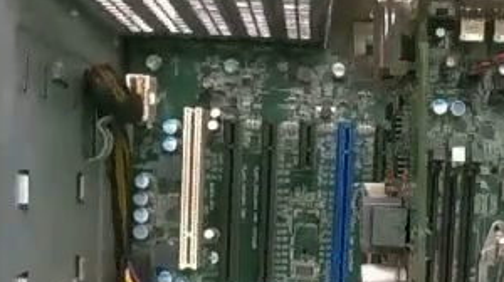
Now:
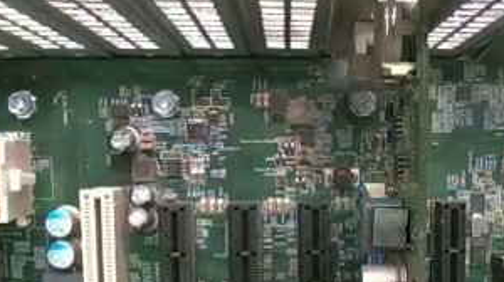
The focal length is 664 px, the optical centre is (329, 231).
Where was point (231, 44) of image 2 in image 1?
[269, 35]
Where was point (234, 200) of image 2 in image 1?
[265, 120]
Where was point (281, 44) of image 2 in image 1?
[295, 36]
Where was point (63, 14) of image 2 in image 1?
[194, 12]
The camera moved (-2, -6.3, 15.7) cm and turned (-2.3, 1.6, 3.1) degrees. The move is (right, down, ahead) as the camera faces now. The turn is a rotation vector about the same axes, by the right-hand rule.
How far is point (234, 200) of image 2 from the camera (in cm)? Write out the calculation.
Same point in image 1: (265, 120)
Lens distortion: small
Corrected for the turn = (265, 120) rotated by (2.3, -1.6, -3.1) degrees = (239, 96)
Parallax in y = 96 - 200 = -104 px
Pixels from centre = 96 - 231 = -135 px
Depth = (focal length * move down - pixels from centre * move ahead) / parallax = (664 * (-6.3) - (-135) * 15.7) / (-104) = (-4183.2 - (-2119.5)) / (-104) = -2063.7 / (-104) = 19.8 cm
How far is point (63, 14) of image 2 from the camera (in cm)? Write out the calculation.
Same point in image 1: (194, 12)
Lens distortion: small
Corrected for the turn = (194, 12) rotated by (2.3, -1.6, -3.1) degrees = (160, -11)
Parallax in x = 160 - 63 = 97 px
Pixels from centre = 160 - 329 = -169 px
Depth = (focal length * move right - pixels from centre * move ahead) / parallax = (664 * (-2) - (-169) * 15.7) / 97 = (-1328 - (-2653.3)) / 97 = 1325.3 / 97 = 13.7 cm
